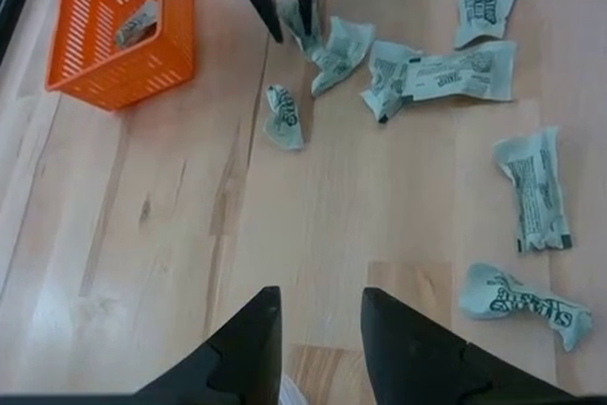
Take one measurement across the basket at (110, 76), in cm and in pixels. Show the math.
Actual size ≈ 11.8 cm
Opposite edges: (51, 49), (192, 49)
Size in the image = 192 − 51 = 141 px
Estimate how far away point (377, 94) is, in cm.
26.2
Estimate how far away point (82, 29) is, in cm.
37.6
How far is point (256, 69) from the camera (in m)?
0.321
